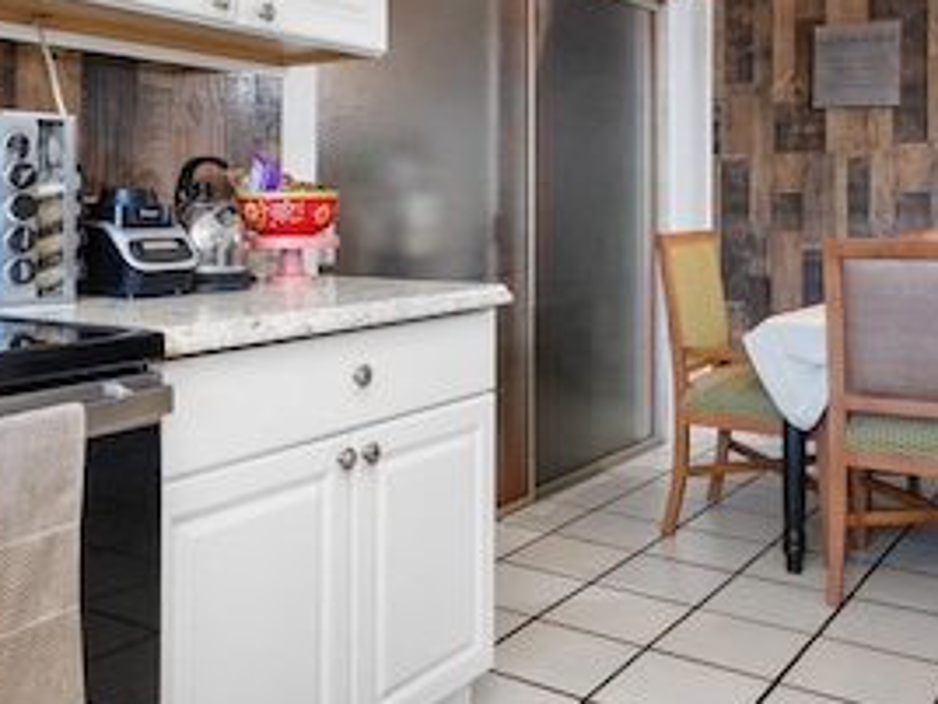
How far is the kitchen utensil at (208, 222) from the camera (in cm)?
214.5
